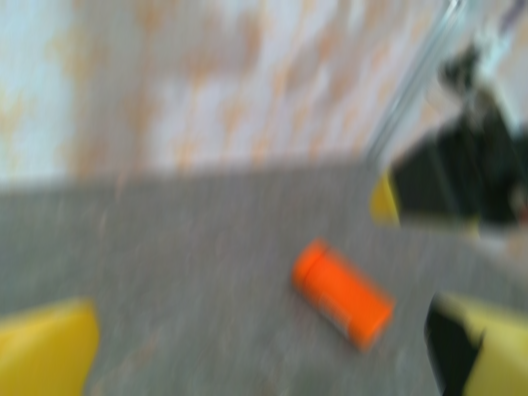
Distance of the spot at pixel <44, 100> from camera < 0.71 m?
Yep

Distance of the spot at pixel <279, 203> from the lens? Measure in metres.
0.518 m

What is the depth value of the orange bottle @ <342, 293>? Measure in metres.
0.347 m

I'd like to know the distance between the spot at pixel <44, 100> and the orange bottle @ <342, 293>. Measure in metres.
0.383 m

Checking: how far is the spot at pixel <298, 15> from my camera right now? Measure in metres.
0.454 m

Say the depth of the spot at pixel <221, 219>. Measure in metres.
0.447 m

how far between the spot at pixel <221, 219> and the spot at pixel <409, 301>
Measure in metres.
0.275 m

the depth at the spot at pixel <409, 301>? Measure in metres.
0.429 m

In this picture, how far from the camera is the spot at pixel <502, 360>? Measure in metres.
0.065 m

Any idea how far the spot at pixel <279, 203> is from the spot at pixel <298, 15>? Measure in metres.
0.275 m

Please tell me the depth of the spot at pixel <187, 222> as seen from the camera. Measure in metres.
0.422 m

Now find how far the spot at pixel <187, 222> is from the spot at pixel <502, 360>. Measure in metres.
0.385 m

